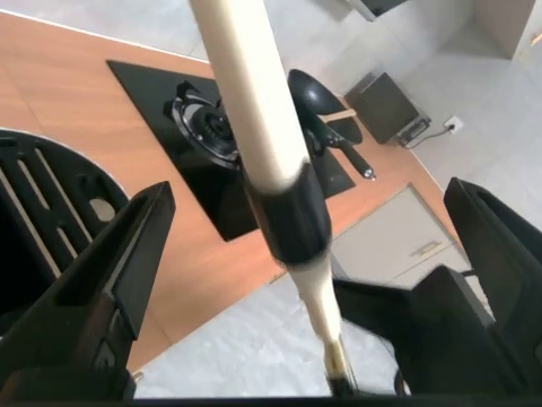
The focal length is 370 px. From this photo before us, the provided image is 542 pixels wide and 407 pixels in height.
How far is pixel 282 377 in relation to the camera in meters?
1.61

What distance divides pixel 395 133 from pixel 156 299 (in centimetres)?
147.9

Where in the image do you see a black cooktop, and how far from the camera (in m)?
(195, 180), 0.654 m

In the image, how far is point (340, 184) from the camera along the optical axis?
1.08 m

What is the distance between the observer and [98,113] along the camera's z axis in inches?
22.83

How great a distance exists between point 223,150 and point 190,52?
0.32 meters

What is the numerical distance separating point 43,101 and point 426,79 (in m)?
1.79

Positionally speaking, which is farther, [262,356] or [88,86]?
[262,356]

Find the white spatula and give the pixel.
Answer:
(262, 124)

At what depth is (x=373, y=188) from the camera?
4.080 ft

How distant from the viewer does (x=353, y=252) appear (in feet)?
5.96

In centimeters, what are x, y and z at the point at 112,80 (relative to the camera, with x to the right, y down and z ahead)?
(-27.9, -21.6, 65.3)

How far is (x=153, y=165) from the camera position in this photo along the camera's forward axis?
59.8cm

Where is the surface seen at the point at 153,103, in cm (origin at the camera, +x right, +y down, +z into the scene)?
(-22.1, -18.8, 69.6)

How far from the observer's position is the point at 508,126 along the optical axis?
1730 mm

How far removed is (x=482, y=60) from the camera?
1740 mm

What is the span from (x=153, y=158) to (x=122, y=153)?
54 millimetres

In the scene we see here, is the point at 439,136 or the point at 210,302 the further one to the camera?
the point at 439,136

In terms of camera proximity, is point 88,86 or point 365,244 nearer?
point 88,86
